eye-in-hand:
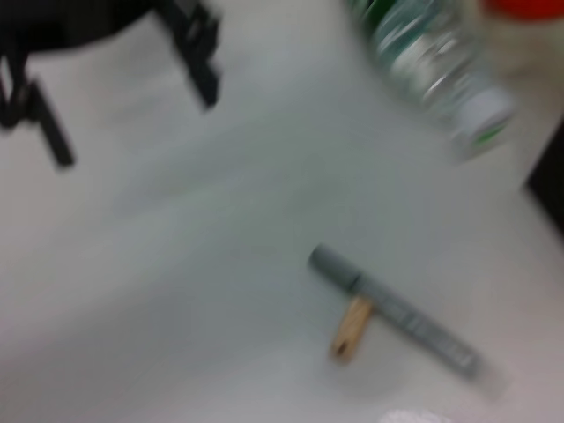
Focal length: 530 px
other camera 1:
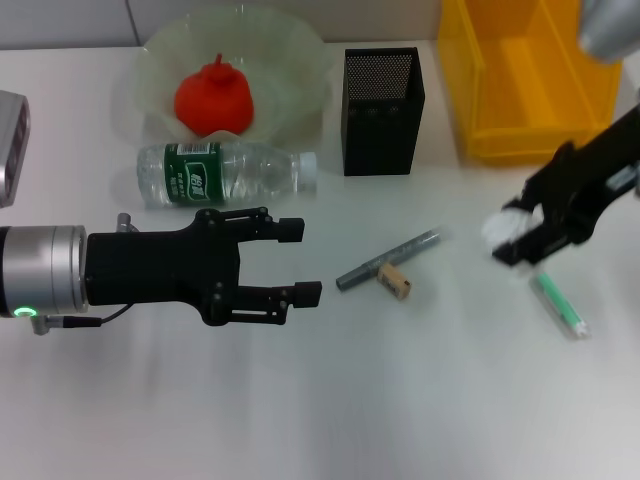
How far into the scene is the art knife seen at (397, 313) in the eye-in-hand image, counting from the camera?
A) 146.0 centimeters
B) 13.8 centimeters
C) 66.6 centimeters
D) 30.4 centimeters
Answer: D
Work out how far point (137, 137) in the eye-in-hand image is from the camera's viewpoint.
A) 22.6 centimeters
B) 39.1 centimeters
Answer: B
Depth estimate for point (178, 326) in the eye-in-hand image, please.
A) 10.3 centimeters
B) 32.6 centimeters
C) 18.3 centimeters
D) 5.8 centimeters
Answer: B
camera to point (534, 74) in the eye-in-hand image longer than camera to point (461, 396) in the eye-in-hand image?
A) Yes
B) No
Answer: A
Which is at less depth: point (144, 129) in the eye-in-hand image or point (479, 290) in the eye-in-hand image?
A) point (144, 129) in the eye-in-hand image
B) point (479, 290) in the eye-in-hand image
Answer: B
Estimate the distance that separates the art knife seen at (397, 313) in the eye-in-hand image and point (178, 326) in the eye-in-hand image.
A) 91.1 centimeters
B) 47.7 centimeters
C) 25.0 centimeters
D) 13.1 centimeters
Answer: D
